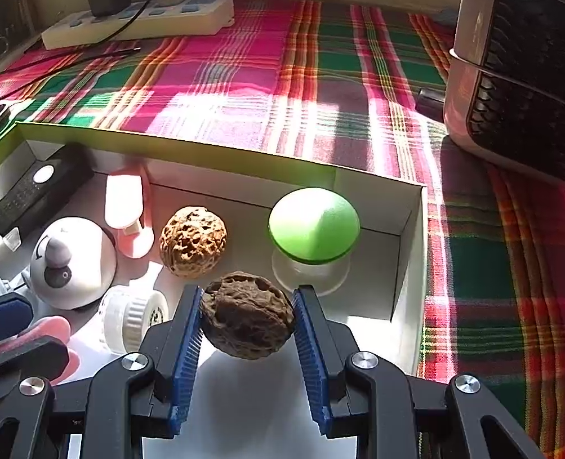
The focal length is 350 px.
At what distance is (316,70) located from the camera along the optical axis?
256 millimetres

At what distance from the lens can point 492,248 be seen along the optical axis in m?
0.157

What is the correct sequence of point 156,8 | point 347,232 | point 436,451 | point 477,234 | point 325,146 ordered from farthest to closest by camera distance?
point 156,8 > point 325,146 > point 477,234 > point 347,232 > point 436,451

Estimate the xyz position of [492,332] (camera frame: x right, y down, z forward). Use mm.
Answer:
(95, 47, 131)

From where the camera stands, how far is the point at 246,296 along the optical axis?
104mm

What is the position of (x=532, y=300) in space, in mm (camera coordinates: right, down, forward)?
(126, 37, 138)

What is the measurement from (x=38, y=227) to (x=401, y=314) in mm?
182

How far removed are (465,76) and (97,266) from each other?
0.210 meters

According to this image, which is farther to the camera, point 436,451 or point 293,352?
point 293,352

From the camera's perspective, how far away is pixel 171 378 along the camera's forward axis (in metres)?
0.074

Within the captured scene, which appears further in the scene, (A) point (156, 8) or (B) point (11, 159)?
(A) point (156, 8)

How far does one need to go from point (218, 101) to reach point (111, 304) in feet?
0.556

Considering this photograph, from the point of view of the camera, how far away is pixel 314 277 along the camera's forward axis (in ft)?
0.456

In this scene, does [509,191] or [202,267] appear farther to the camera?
[509,191]

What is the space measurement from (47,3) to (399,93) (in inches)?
22.46

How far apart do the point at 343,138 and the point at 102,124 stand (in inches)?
6.59

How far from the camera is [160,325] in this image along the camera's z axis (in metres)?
0.096

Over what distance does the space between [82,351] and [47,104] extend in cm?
24.2

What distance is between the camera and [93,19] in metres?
0.323

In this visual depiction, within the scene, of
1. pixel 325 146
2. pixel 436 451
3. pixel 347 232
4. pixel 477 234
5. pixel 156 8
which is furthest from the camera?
pixel 156 8

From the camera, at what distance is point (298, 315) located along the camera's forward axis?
10.7 cm

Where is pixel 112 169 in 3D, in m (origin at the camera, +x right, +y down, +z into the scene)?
(-0.095, -0.033, 0.176)

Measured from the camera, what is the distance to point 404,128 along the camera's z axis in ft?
0.695
